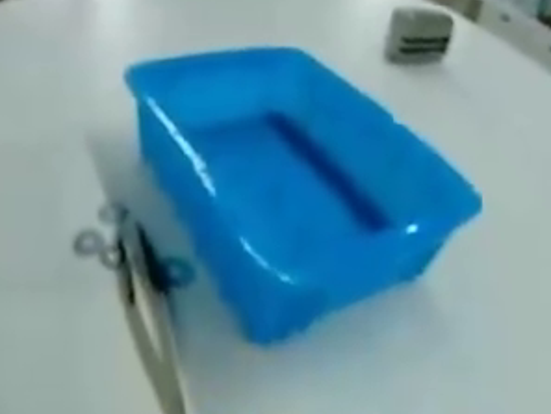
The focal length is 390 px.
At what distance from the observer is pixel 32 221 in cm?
17.6

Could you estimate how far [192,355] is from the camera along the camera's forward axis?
0.145m

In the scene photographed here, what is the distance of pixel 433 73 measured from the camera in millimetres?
451

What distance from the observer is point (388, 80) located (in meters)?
0.390

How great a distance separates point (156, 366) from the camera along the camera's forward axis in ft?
0.451

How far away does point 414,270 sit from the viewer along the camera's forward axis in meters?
0.181

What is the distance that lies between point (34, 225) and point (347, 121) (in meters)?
0.185

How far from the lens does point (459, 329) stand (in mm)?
179

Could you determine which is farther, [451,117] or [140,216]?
[451,117]

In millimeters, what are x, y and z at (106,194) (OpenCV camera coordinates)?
(-91, -8, 201)

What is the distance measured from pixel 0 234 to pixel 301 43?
37.1cm

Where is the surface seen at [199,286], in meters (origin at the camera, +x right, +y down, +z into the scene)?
(-0.033, 0.035, 0.169)

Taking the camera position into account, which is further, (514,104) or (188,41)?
(514,104)

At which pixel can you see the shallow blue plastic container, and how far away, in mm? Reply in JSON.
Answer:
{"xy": [299, 186], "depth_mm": 228}

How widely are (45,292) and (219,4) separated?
0.495 m

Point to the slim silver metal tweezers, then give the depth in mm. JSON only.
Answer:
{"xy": [160, 344], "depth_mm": 145}

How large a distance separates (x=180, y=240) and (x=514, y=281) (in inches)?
7.98

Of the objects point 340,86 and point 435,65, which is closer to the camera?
point 340,86

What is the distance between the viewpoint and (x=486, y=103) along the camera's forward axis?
16.68 inches
